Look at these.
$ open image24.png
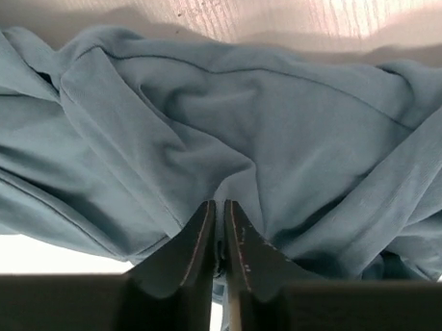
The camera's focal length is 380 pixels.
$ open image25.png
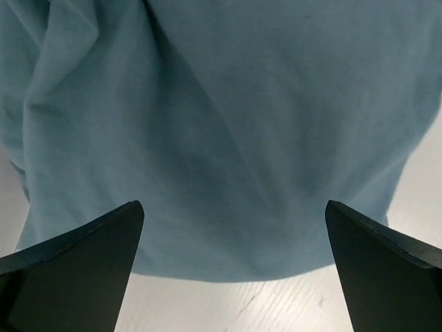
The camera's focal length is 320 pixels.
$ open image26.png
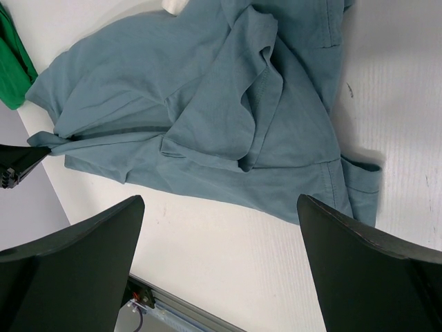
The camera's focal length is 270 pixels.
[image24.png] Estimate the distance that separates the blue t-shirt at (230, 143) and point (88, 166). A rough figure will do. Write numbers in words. eighty millimetres
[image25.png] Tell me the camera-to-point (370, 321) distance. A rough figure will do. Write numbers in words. ninety-eight millimetres
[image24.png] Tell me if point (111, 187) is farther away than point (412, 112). yes
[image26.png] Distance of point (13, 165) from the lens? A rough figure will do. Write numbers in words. four hundred eighty-four millimetres
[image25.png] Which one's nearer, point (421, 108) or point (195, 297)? point (421, 108)
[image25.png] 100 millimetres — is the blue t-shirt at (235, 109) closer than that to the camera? no
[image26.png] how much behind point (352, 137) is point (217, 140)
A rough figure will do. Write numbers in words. fifty-four millimetres
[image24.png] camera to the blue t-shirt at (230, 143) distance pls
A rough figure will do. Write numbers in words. one hundred seventy-two millimetres
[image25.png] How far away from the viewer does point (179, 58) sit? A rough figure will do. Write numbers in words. one hundred forty-two millimetres
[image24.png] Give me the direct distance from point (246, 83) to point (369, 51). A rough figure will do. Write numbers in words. sixty millimetres
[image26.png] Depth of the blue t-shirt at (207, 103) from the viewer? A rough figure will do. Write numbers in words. two hundred eighty-nine millimetres
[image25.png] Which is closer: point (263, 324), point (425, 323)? point (425, 323)
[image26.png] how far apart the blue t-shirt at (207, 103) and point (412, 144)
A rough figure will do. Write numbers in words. one hundred ninety-three millimetres
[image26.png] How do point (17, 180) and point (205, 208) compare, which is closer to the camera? point (205, 208)
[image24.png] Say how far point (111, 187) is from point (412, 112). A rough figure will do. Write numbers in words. one hundred fifty-two millimetres
